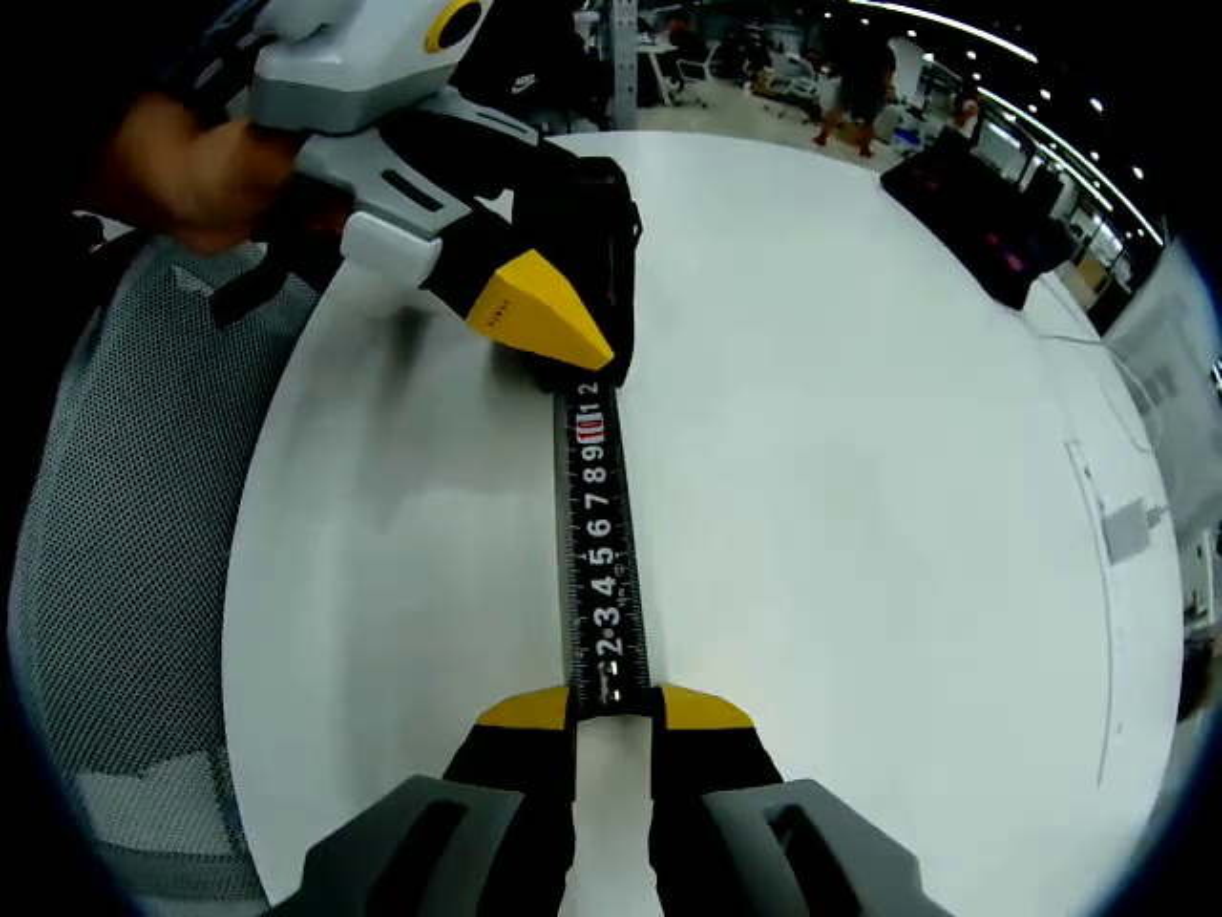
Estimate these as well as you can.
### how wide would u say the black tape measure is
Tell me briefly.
0.02 m or so.

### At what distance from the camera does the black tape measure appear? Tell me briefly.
0.12 m.

